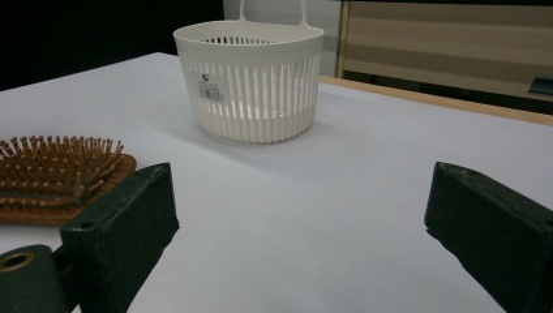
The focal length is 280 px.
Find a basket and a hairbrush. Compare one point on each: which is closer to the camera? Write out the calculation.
Basket: at (254, 98), depth ≈ 27.1 cm
Hairbrush: at (59, 172), depth ≈ 21.1 cm
Depths: 21.1 < 27.1
Closer: hairbrush
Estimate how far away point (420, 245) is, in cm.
18.4
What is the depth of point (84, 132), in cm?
32.7
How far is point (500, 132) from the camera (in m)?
0.308
